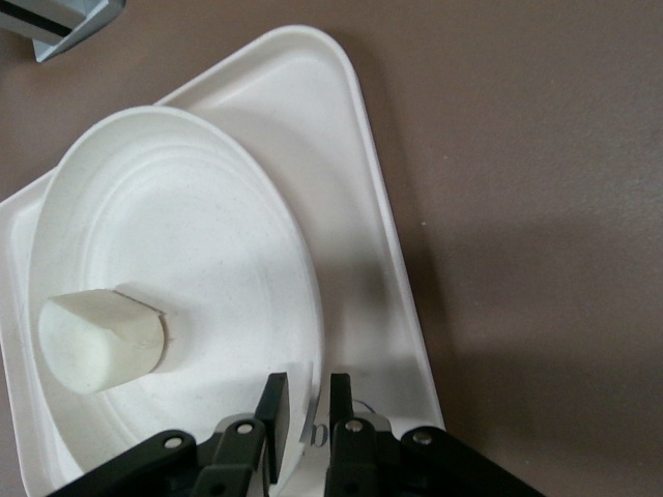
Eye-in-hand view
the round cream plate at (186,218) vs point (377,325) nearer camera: Point (377,325)
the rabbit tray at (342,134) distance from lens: 6.5 in
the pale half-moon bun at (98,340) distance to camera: 7.4 in
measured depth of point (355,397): 6.6 in
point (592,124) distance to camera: 5.0 in
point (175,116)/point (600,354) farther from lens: Point (175,116)
